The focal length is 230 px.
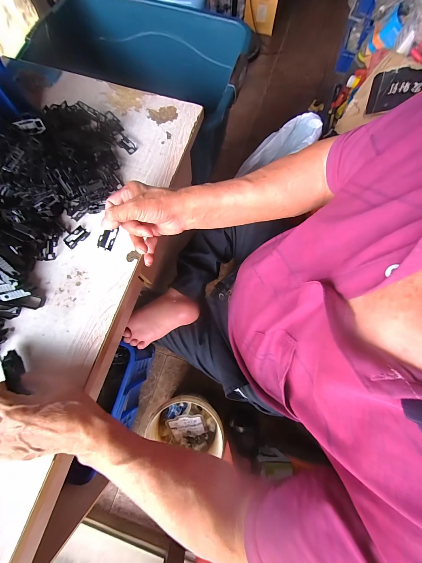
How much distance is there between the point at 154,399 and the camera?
3.366ft

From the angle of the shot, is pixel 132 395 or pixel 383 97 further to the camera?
pixel 132 395

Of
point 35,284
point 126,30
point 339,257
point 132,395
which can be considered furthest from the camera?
point 132,395

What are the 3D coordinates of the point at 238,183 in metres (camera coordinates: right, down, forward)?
(0.038, -0.137, 0.321)

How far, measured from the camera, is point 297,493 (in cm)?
22.0

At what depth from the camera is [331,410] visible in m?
0.20

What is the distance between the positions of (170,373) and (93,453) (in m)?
0.81

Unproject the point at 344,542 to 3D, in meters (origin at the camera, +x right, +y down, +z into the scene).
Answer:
(0.102, 0.200, 0.177)

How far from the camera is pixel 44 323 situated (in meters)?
0.35

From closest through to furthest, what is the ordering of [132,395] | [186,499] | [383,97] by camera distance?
[186,499]
[383,97]
[132,395]

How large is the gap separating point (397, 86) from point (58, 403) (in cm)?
101.6

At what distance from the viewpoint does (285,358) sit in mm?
273

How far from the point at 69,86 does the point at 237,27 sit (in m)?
0.49

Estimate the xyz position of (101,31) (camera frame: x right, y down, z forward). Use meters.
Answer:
(-0.350, -0.795, 0.735)

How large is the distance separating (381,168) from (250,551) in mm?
404

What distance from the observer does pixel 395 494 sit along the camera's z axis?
14.9 cm

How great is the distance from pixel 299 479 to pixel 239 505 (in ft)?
0.30

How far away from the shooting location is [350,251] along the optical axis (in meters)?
0.21

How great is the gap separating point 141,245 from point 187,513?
336mm

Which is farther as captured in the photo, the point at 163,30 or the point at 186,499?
the point at 163,30

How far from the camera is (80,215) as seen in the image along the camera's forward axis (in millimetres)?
399

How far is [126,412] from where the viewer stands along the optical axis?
905mm

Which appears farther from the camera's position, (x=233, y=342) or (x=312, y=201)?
(x=233, y=342)
